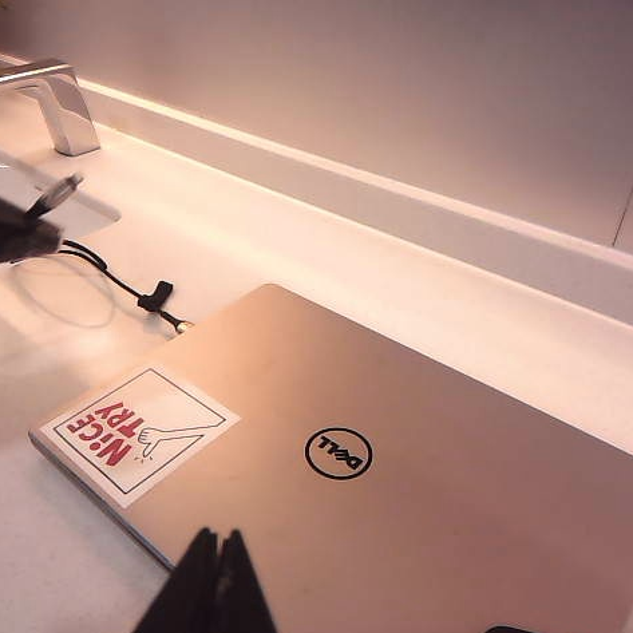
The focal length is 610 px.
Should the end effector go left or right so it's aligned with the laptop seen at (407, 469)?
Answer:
Right.
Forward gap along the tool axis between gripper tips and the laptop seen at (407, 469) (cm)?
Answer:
19.6 centimeters.
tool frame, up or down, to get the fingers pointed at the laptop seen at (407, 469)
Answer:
Down.
